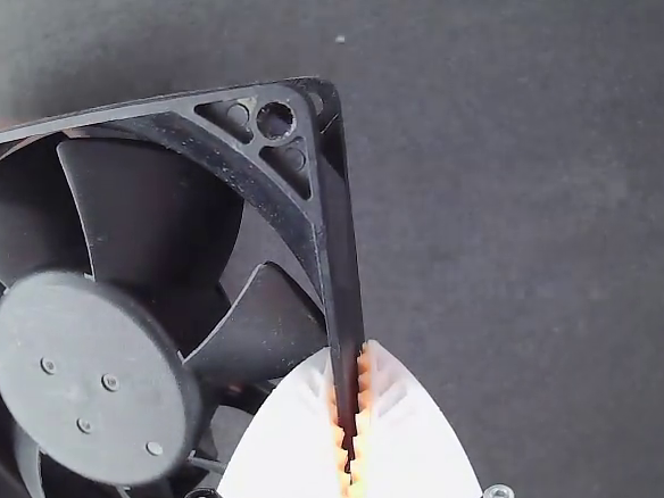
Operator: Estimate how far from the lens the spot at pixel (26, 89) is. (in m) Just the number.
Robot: 0.359
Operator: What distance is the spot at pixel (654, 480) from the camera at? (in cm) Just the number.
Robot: 26.8
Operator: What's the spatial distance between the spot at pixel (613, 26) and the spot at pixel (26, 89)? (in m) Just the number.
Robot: 0.358
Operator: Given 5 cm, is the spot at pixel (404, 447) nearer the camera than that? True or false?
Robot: False
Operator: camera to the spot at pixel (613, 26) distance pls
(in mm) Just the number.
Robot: 265
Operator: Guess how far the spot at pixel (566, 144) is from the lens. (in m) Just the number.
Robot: 0.276
